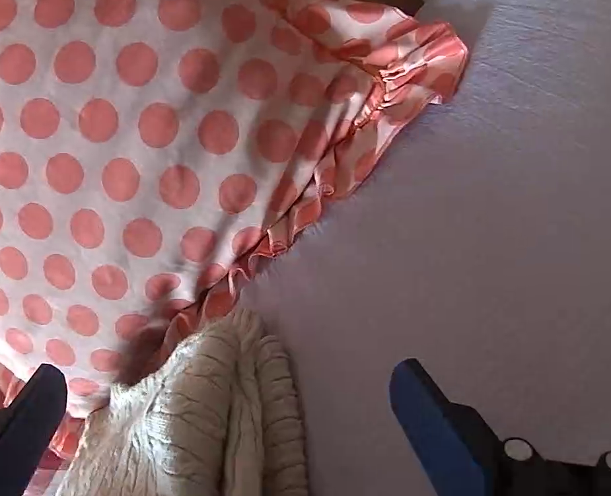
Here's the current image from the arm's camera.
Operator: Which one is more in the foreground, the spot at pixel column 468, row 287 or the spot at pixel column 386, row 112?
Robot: spot at pixel column 468, row 287
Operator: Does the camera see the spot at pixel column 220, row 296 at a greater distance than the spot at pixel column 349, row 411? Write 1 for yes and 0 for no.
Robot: 1
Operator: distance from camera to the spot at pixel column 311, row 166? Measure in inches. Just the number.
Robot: 10.7
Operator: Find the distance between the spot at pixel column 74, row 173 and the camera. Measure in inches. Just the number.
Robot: 9.2
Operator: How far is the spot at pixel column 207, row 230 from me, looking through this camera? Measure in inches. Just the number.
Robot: 10.6
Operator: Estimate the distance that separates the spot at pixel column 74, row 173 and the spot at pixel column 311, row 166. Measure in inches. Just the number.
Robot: 6.2
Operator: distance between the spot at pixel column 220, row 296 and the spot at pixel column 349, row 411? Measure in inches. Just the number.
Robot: 6.5
